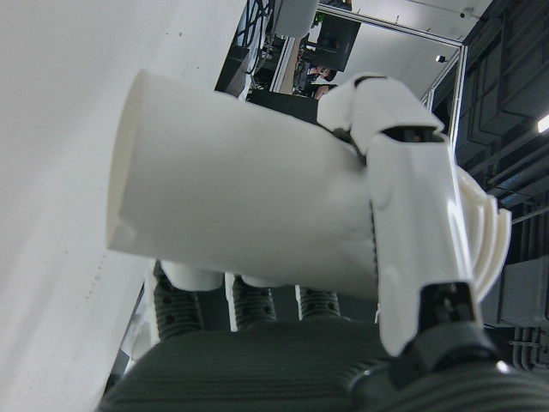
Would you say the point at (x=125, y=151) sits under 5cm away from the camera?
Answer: Nope.
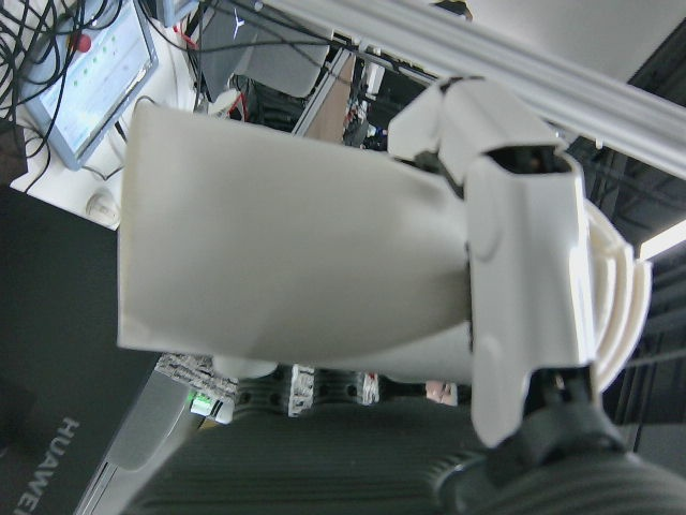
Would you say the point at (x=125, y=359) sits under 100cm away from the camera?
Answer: Yep.
